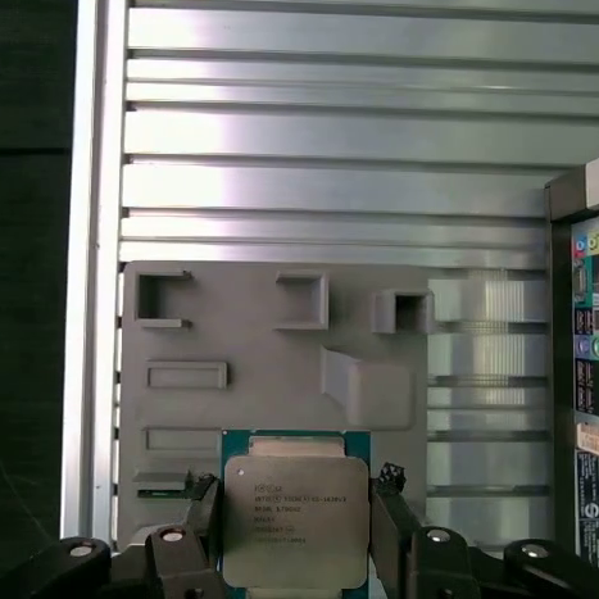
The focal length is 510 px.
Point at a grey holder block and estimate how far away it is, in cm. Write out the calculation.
Location: (400, 311)
Opposite edges: (372, 311), (432, 311)
Size in the image = 432 - 372 = 60 px
Physical size ~ 4.1 cm
Depth = focal length * physical size / size in the image = 510 * 4.1 / 60 = 34.9 cm
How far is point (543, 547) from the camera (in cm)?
10.8
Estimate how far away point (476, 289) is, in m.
0.375
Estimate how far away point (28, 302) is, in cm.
120.0
